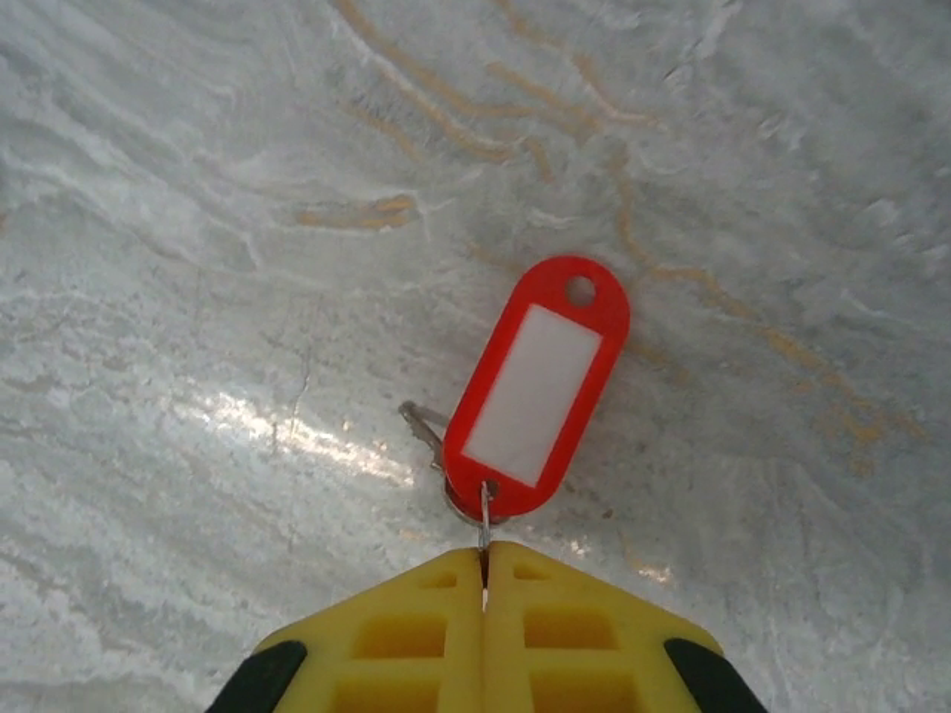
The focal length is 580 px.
<question>Move the end effector until it points at the key seen at x=538, y=389 — how far in each direction, sideways and vertical in centimeters? Return JSON. Count right and down as positive.</question>
<answer>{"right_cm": 1.0, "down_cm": -2.3}</answer>
<question>how far ahead along the gripper direction is the key seen at x=538, y=389
I need it in centimeters. Return JSON.</question>
<answer>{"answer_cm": 2.0}</answer>
